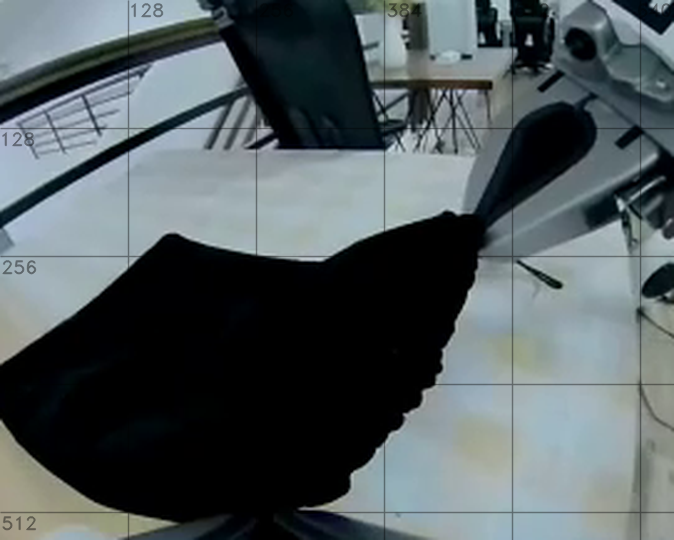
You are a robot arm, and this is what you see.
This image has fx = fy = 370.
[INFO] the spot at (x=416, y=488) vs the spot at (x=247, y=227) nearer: spot at (x=416, y=488)
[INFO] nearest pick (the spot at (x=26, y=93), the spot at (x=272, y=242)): spot at (x=272, y=242)
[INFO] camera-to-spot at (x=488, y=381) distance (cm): 20.7
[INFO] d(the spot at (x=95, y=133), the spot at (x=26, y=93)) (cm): 530.3
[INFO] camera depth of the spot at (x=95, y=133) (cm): 468.6
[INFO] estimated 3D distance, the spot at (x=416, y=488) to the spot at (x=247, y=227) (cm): 30.9
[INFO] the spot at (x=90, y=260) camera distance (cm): 39.5
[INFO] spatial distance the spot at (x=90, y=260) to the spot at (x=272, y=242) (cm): 23.5
